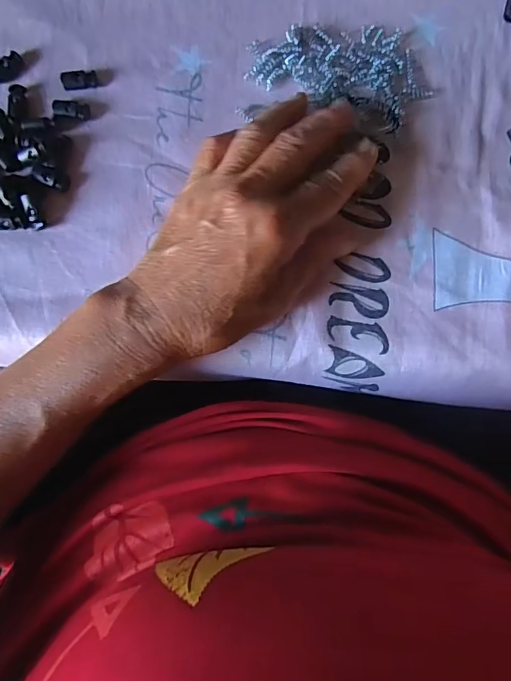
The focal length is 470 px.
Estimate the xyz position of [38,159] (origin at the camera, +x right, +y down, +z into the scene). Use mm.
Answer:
(-126, -106, 268)

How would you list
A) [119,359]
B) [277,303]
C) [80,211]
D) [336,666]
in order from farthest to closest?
[80,211] > [277,303] > [119,359] > [336,666]

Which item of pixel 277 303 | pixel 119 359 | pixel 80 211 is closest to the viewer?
pixel 119 359

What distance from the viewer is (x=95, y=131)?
27.6 cm

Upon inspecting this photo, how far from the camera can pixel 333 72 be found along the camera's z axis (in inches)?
11.10

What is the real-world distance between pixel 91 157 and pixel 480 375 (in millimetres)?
262

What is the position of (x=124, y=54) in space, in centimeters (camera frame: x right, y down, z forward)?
(-8.1, -17.7, 28.2)

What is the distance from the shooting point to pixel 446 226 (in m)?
0.282

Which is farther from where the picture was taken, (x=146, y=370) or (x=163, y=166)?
(x=163, y=166)

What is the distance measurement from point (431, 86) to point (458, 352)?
0.165m

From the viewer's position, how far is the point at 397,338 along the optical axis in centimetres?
27.3

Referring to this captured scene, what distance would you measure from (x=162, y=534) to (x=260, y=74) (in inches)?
10.43

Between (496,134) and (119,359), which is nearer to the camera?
(119,359)

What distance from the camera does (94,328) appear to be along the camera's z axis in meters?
0.226

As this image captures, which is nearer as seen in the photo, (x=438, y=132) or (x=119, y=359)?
(x=119, y=359)

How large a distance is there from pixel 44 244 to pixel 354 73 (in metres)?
0.213

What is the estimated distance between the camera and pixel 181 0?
28.8 cm

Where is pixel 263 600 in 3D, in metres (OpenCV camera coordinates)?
(0.003, 0.091, 0.169)

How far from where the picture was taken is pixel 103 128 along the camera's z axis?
0.910ft

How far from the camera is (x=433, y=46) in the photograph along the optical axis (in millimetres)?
292

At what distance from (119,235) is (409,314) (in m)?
0.175

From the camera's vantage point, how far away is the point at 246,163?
9.47 inches
